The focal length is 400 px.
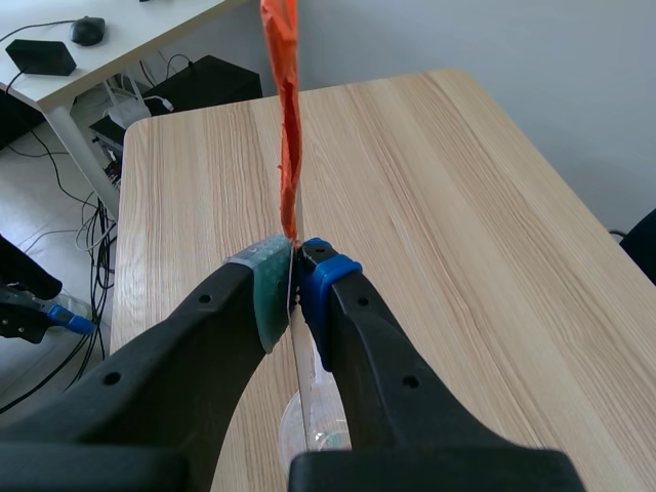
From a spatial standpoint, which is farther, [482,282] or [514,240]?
[514,240]

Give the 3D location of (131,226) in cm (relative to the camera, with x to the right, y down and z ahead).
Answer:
(-26.4, -2.4, 52.0)

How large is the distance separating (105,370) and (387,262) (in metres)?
0.43

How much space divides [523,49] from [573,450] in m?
0.93

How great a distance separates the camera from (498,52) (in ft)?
3.33

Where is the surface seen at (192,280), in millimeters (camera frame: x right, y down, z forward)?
(-167, 43, 470)

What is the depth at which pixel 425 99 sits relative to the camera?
2.242ft

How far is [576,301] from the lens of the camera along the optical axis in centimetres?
44.8

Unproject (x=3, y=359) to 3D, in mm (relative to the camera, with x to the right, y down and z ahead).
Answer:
(-1082, 377, 1293)

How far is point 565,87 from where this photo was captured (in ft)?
3.11

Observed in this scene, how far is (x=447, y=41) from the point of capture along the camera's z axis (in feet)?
3.62

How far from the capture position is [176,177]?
1.879 feet

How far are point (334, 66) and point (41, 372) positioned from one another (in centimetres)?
145.3

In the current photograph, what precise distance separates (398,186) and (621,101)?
67.3 centimetres

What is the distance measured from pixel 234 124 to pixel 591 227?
1.770 feet

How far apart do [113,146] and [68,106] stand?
341mm

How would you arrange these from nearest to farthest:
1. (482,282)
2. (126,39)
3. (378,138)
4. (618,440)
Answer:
(618,440), (482,282), (378,138), (126,39)

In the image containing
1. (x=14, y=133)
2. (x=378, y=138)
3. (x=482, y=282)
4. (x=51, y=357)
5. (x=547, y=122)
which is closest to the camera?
(x=482, y=282)

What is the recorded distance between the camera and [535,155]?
1.958 ft

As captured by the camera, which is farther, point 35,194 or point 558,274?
point 35,194

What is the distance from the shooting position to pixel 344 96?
2.258 ft

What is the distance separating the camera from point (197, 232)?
20.19 inches

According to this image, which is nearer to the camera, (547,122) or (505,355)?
(505,355)
